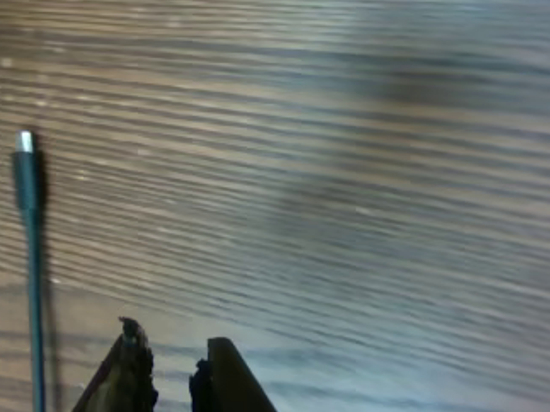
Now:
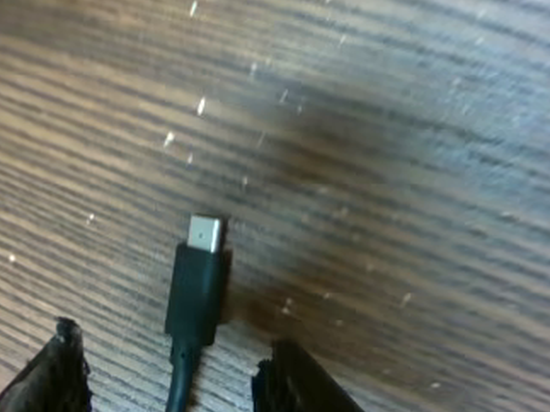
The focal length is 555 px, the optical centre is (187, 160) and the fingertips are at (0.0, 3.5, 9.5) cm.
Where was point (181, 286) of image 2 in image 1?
[16, 177]
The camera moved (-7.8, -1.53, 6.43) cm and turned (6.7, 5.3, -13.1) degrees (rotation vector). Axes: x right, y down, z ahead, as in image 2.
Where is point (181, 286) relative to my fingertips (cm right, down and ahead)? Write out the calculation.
Same point in image 1: (16, 177)
Lens distortion: small
Without the rotation = (16, 177) rotated by (-6.7, -5.3, 13.1) degrees = (-50, 197)
Parallax in x = -50 - 181 = -231 px
Pixels from centre = -50 - 187 = -237 px
Depth = (focal length * move right - pixels from centre * move ahead) / parallax = (555 * (-7.8) - (-237) * 6.43) / (-231) = (-4329 - (-1523.91)) / (-231) = -2805.09 / (-231) = 12.1 cm
Right of the camera = (x - centre x) * depth / focal length = (181 - 187) * 12.1 / 555 = -0.1 cm
Down from the camera = (y - centre y) * depth / focal length = (286 - 160) * 12.1 / 555 = 2.7 cm
Offset = (right, down, depth) - fingertips = (-0.1, 2.7, 12.1) - (0.0, 3.5, 9.5) = (-0.1, -0.8, 2.6) cm
Would closing now pinch that exact spot? no
